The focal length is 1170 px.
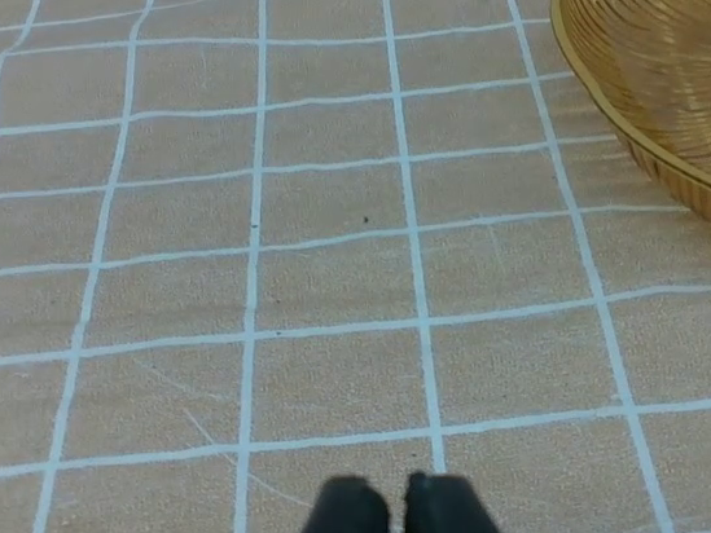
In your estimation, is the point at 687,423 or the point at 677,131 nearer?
the point at 687,423

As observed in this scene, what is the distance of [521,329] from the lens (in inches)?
12.12

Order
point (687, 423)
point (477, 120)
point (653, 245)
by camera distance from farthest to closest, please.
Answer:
point (477, 120), point (653, 245), point (687, 423)

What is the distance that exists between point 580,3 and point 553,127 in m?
0.041

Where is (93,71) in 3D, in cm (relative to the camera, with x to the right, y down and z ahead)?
(-9.5, -7.1, 42.7)

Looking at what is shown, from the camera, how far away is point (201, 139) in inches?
15.28

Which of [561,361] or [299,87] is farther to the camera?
[299,87]

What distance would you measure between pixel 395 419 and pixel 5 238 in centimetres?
14.2

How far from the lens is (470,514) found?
0.102 meters

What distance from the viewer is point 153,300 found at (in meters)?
0.328

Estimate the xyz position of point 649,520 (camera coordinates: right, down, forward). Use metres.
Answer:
(0.065, 0.056, 0.259)

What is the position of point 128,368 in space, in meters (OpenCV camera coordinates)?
(-0.060, 0.027, 0.309)

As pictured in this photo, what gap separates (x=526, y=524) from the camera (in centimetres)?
26.1

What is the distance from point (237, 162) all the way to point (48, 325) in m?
0.086

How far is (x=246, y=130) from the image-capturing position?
1.280ft

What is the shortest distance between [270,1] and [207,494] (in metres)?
0.240

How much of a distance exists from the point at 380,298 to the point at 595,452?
7.7cm

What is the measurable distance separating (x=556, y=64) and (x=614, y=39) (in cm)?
2.9

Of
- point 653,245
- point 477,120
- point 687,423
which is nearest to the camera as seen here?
point 687,423

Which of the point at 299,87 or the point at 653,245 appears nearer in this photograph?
the point at 653,245

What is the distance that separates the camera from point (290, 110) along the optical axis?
0.398 metres

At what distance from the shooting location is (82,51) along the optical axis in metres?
0.439

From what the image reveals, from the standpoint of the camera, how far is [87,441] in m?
0.291
